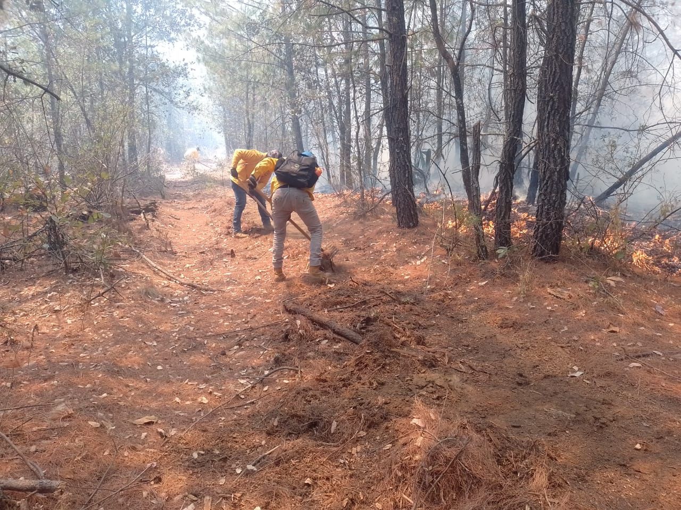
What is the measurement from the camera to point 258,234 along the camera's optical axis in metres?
8.51

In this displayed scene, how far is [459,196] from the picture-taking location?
1301 cm

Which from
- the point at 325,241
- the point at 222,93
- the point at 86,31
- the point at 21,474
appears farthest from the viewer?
the point at 222,93

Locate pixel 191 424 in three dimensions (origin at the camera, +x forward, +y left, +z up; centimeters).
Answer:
(287, 104, -119)

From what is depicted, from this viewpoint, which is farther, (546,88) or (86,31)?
(86,31)

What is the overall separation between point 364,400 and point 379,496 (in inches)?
32.2

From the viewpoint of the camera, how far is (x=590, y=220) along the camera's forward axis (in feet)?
18.7

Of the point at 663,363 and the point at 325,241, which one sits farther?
the point at 325,241

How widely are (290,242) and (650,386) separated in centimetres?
576

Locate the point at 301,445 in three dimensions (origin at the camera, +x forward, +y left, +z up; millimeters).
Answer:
(2547, 240, -1189)

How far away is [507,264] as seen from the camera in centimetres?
519

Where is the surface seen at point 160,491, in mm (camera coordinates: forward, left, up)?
(2230, 980, -1291)

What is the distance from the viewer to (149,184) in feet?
50.9

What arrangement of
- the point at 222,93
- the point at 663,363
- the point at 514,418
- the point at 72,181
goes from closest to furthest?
the point at 514,418
the point at 663,363
the point at 72,181
the point at 222,93

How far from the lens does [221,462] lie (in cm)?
248

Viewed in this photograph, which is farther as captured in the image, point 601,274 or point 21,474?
point 601,274

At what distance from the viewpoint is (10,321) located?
164 inches

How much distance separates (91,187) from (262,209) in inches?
114

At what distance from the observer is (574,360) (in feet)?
11.2

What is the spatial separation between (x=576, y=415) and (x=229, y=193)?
14885 mm

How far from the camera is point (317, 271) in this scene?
19.0 ft

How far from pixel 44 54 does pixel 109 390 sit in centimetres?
1250

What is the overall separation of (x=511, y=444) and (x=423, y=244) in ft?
14.5
